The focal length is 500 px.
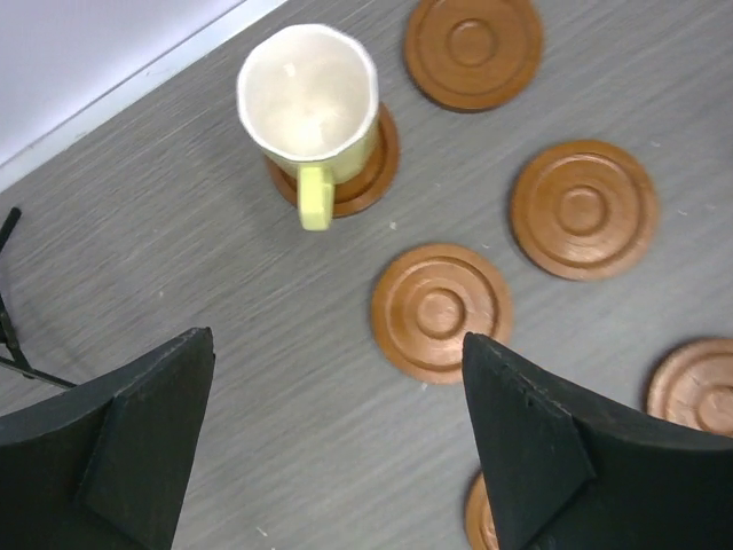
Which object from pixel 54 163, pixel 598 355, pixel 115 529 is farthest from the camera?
pixel 54 163

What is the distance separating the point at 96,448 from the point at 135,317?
0.37 m

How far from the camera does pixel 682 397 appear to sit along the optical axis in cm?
38.2

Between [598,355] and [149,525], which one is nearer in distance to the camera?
[149,525]

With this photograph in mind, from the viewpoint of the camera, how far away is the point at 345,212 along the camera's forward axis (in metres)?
0.40

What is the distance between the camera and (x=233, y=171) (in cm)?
41.4

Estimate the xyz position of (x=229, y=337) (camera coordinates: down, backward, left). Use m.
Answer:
(0.052, -0.409, 0.115)

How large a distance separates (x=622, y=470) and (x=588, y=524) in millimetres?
15

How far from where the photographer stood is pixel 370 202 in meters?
0.40

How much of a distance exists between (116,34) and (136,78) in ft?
0.17

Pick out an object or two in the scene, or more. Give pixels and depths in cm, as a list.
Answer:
- pale yellow mug (309, 93): 32.6 cm

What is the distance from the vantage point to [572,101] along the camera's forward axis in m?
0.40

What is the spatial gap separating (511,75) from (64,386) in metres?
0.45

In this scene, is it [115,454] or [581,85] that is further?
[581,85]

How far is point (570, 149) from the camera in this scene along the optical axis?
0.39 m

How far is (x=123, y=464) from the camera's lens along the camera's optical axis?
86 millimetres

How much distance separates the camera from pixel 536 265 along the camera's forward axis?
0.40m

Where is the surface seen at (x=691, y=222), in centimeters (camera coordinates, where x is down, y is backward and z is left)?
(-4.1, -39.5, -25.3)
